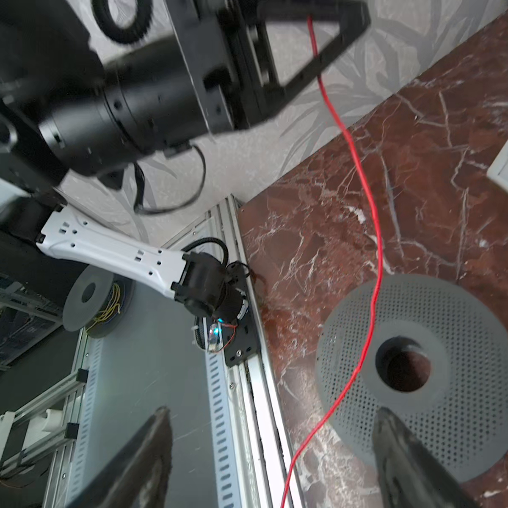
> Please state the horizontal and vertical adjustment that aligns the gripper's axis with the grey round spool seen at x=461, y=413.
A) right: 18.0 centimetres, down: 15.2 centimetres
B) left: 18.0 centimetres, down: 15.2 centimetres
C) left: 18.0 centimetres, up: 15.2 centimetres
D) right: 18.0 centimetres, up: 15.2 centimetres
A
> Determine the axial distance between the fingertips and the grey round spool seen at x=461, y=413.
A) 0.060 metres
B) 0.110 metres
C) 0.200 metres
B
